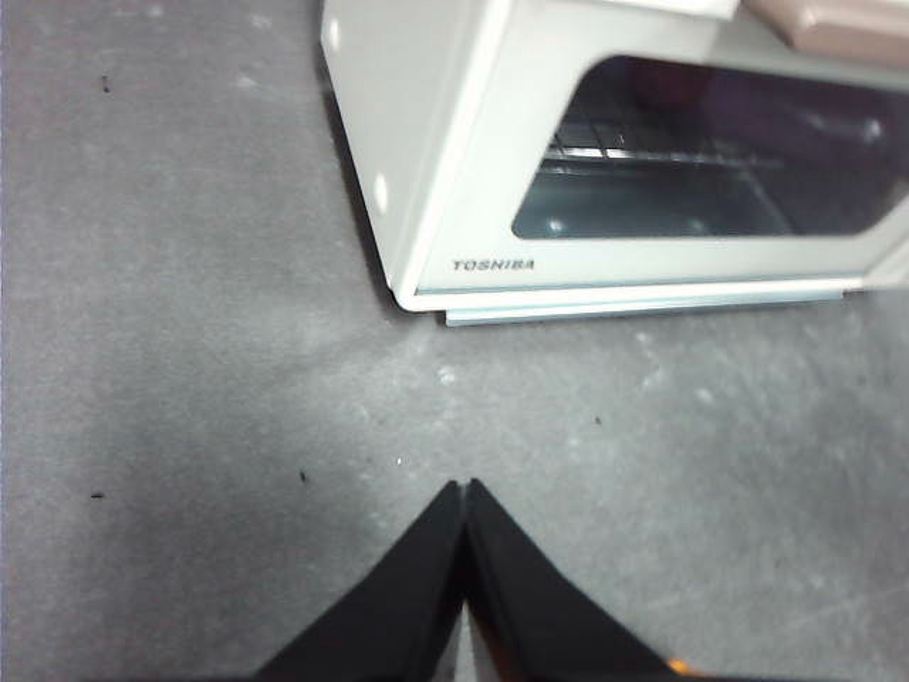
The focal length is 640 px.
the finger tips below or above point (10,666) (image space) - Above.
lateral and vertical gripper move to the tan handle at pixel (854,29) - 115 mm right, then 91 mm up.
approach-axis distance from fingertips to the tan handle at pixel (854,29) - 108 mm.
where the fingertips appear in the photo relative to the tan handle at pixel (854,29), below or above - Below.
